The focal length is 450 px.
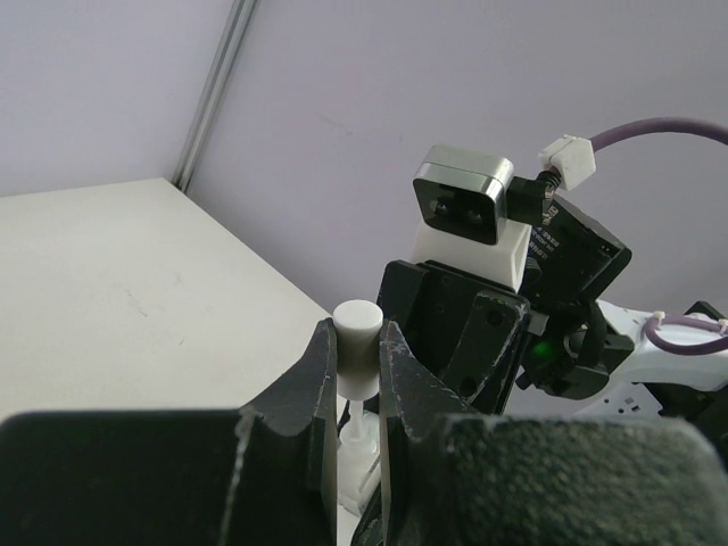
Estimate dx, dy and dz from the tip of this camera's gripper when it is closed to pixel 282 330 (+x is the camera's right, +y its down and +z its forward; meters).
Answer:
(-0.136, 0.067, 0.598)

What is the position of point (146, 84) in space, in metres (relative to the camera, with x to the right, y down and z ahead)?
(-0.364, -0.325, 0.736)

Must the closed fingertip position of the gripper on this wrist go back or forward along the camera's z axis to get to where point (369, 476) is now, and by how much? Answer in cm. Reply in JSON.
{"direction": "forward", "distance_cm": 2.4}

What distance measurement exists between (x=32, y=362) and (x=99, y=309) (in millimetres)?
112

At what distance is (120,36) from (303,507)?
779 millimetres

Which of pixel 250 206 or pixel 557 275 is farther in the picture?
pixel 250 206

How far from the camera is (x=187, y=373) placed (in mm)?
588

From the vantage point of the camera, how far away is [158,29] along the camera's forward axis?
2.249 ft

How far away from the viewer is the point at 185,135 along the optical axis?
89.3cm

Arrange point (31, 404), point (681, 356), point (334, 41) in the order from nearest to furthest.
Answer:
point (681, 356) → point (31, 404) → point (334, 41)

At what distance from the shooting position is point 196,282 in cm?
73.1

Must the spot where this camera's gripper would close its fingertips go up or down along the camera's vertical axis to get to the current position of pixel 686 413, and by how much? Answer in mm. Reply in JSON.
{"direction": "down", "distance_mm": 119}

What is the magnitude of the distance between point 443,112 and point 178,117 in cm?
49.7

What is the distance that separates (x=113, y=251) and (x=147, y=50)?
0.32m

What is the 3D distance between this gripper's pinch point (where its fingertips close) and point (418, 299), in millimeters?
75

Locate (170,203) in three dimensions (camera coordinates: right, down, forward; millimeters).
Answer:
(-378, -150, 862)

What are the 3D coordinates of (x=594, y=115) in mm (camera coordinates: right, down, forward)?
(332, -239, 641)

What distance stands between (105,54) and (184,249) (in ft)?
1.03

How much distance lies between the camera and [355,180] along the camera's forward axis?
81.0 cm

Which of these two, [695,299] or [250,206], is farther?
[250,206]

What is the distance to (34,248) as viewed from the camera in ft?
2.02

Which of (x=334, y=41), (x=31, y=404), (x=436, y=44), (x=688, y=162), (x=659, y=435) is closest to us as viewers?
(x=659, y=435)

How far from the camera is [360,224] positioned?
83.1 centimetres

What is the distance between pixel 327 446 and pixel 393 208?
0.73 metres

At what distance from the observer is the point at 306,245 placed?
2.908ft

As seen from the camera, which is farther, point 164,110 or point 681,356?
point 164,110

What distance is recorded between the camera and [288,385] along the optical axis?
92mm
